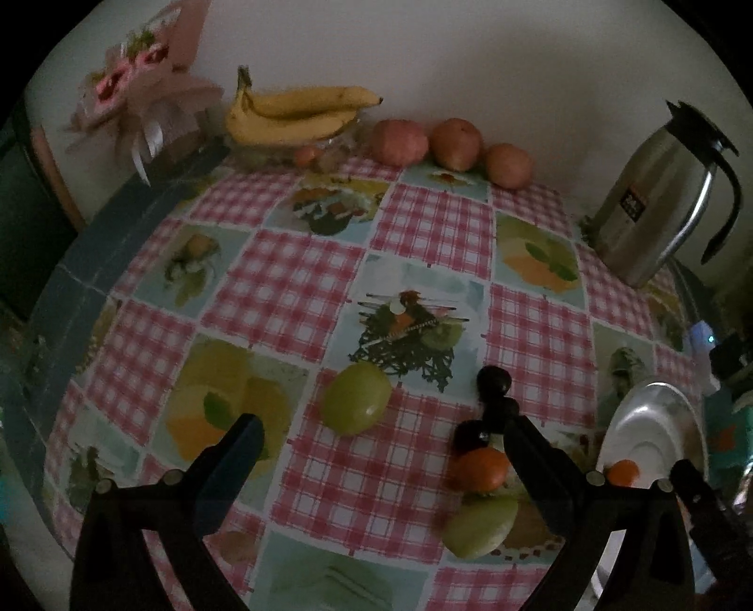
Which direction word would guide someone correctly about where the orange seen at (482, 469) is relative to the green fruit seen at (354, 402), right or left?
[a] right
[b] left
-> a
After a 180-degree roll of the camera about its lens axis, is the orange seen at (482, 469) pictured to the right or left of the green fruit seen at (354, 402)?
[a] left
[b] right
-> a
